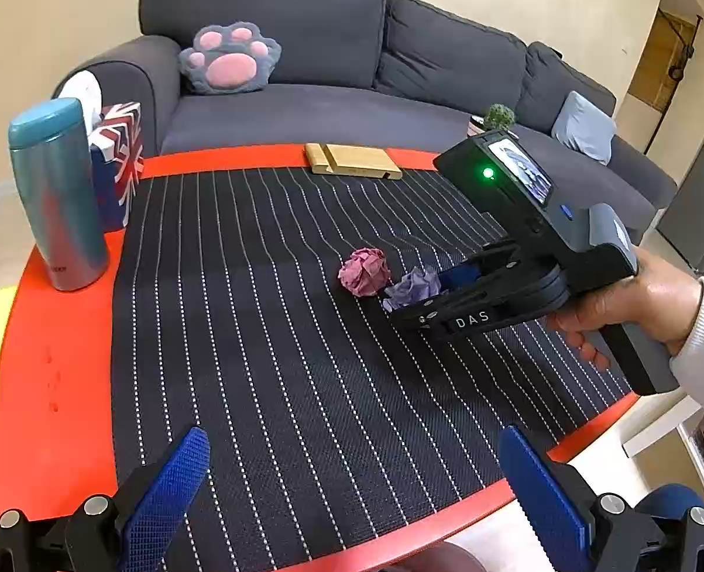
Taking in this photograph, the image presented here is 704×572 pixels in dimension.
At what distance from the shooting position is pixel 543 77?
121.6 centimetres

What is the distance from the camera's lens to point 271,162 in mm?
468

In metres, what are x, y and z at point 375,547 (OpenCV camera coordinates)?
(0.013, 0.144, 0.161)

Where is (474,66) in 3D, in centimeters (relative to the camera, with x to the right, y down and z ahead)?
(45.7, -85.1, 113.4)

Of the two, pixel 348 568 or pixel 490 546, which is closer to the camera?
pixel 348 568

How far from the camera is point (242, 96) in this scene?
841 mm

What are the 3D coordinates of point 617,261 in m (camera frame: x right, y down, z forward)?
(0.133, -0.017, 0.145)

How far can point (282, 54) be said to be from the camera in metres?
0.93

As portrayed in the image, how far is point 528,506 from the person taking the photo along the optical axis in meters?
0.08

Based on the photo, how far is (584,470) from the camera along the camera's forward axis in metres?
0.70

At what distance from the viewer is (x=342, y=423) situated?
8.55 inches

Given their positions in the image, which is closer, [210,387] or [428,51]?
[210,387]

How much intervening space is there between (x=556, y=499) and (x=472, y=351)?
0.23 m

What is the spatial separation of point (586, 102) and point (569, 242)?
64.90 inches

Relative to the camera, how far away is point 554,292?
0.17 metres

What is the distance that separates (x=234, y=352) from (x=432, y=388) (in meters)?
0.14

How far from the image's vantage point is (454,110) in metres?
1.21

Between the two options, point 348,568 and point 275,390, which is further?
point 275,390

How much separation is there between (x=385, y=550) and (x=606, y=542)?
0.504ft

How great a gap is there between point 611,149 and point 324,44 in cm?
154.9

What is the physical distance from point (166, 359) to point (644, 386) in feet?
1.10

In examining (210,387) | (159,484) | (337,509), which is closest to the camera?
(159,484)

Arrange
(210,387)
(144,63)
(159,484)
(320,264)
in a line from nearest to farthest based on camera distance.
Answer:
1. (159,484)
2. (210,387)
3. (320,264)
4. (144,63)
